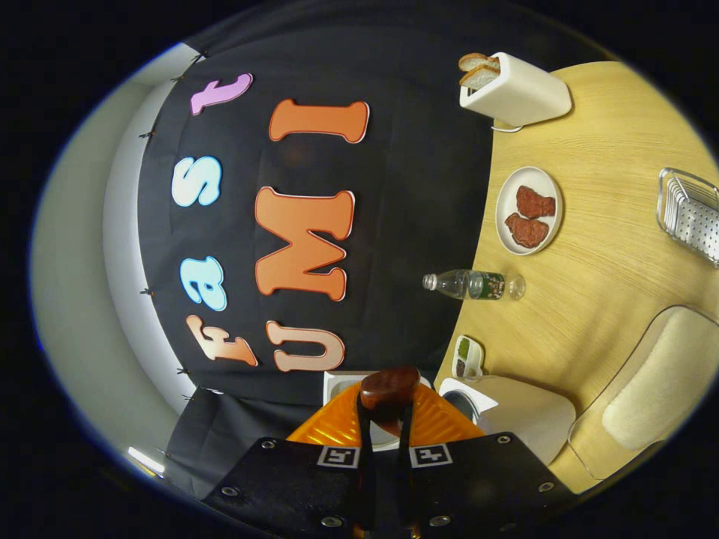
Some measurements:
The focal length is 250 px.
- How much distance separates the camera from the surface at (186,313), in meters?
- 0.833 meters
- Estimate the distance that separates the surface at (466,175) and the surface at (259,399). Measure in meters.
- 1.380 meters
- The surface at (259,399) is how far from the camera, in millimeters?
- 968 millimeters
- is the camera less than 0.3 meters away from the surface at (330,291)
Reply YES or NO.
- NO
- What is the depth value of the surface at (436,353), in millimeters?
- 869 millimeters
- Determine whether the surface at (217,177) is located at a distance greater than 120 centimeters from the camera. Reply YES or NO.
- NO
